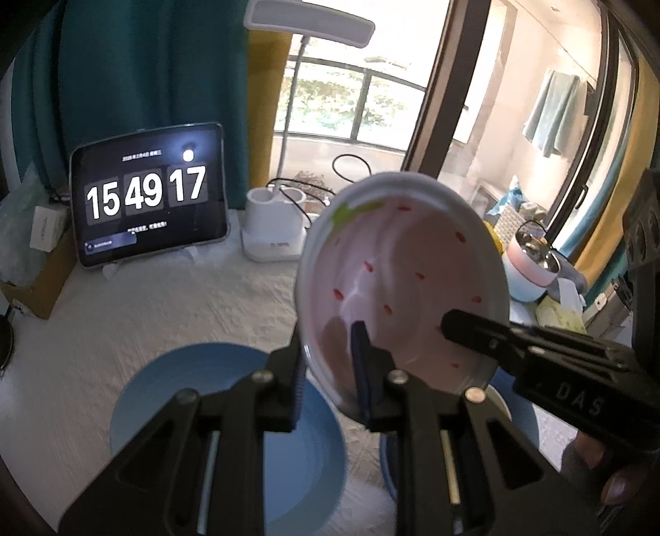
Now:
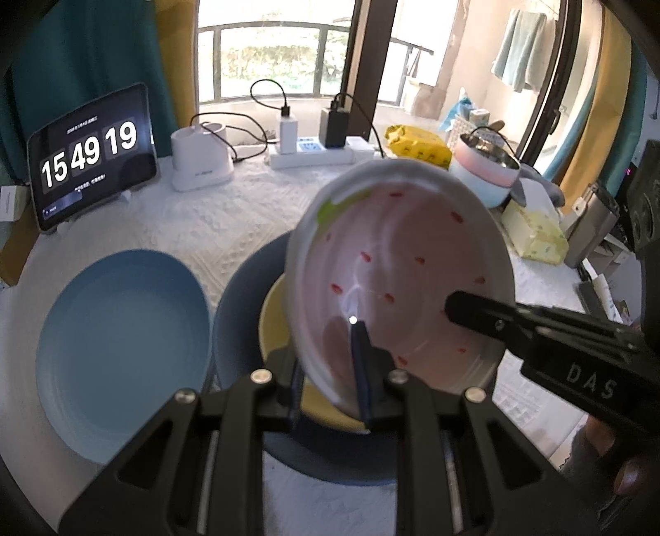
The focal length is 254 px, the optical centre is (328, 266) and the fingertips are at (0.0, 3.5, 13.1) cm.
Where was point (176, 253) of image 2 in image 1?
[266, 342]
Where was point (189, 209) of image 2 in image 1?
[271, 288]
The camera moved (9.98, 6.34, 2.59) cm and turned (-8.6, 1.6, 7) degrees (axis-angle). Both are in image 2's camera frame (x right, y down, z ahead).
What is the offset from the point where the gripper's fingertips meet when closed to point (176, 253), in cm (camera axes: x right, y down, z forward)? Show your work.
Match in image 1: (266, 342)
Lens distortion: too large to triangulate
Estimated depth ≈ 24.2 cm
Right of the camera ≈ -16.6 cm
Down from the camera ≈ -1.4 cm
From the fingertips = (right, down, depth) - fingertips = (-16.6, -1.4, 24.2) - (0.0, 3.5, 13.1) = (-16.6, -4.9, 11.1) cm
Between the fingers? no
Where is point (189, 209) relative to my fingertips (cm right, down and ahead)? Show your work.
Match in image 1: (271, 288)
Lens distortion: too large to triangulate
Estimated depth ≈ 28.8 cm
Right of the camera ≈ -18.0 cm
Down from the camera ≈ -7.3 cm
From the fingertips = (right, down, depth) - fingertips = (-18.0, -7.3, 28.8) - (0.0, 3.5, 13.1) = (-18.0, -10.8, 15.7) cm
Between the fingers? no
